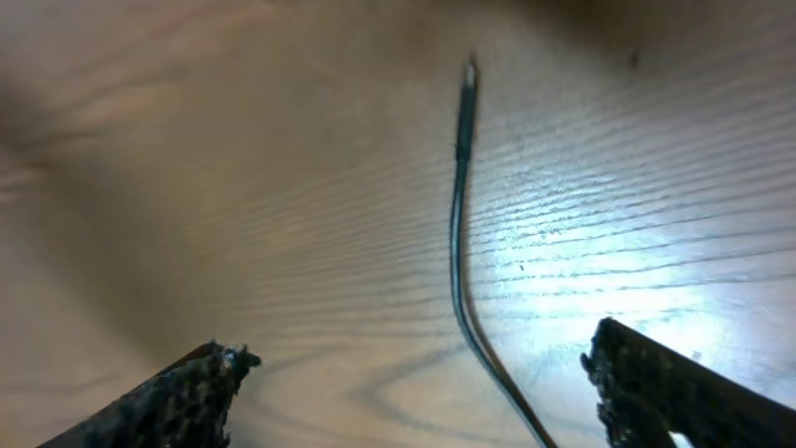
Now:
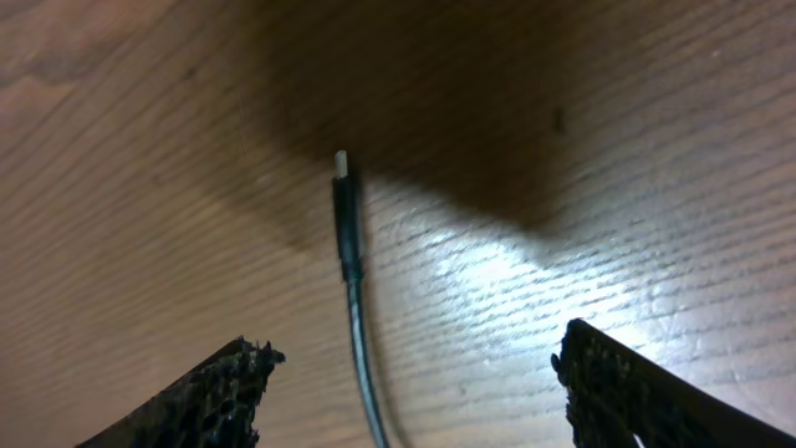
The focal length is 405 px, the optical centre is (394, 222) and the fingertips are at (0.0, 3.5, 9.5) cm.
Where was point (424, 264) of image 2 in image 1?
[512, 163]
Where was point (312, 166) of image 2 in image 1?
[447, 76]
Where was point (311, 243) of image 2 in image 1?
[432, 139]
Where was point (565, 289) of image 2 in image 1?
[616, 192]
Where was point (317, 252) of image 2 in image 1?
[435, 145]
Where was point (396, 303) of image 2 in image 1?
[484, 190]
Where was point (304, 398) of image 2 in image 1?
[398, 261]
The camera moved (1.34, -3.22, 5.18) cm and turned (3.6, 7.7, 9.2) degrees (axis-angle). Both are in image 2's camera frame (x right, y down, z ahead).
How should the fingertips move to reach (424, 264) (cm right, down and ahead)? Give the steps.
Same point in image 1: (512, 163)
Lens distortion: small
Corrected for the turn = (512, 163) rotated by (-3.6, -7.7, -9.2) degrees = (446, 177)
Parallax in y = 177 − 264 = -87 px
Pixels from centre = 177 − 222 = -45 px
Depth = (focal length × move down − pixels from centre × move ahead) / parallax = (405 × (-3.22) − (-45) × 5.18) / (-87) = (-1304.1 − (-233.1)) / (-87) = -1071 / (-87) = 12.3 cm
Right of the camera = (x − centre x) × depth / focal length = (424 − 394) × 12.3 / 405 = 0.9 cm
Down from the camera = (y − centre y) × depth / focal length = (264 − 222) × 12.3 / 405 = 1.3 cm
Offset = (right, down, depth) − fingertips = (0.9, 1.3, 12.3) − (0.0, 3.5, 9.5) = (0.9, -2.2, 2.8) cm
Between the fingers? no
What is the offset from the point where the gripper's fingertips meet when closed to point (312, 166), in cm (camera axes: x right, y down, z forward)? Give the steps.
Same point in image 1: (447, 76)
Lens distortion: small
Corrected for the turn = (447, 76) rotated by (-3.6, -7.7, -9.2) degrees = (371, 103)
Parallax in y = 103 − 166 = -63 px
Pixels from centre = 103 − 222 = -119 px
Depth = (focal length × move down − pixels from centre × move ahead) / parallax = (405 × (-3.22) − (-119) × 5.18) / (-63) = (-1304.1 − (-616.42)) / (-63) = -687.68 / (-63) = 10.9 cm
Right of the camera = (x − centre x) × depth / focal length = (312 − 394) × 10.9 / 405 = -2.2 cm
Down from the camera = (y − centre y) × depth / focal length = (166 − 222) × 10.9 / 405 = -1.5 cm
Offset = (right, down, depth) − fingertips = (-2.2, -1.5, 10.9) − (0.0, 3.5, 9.5) = (-2.2, -5.0, 1.4) cm
Between the fingers? no
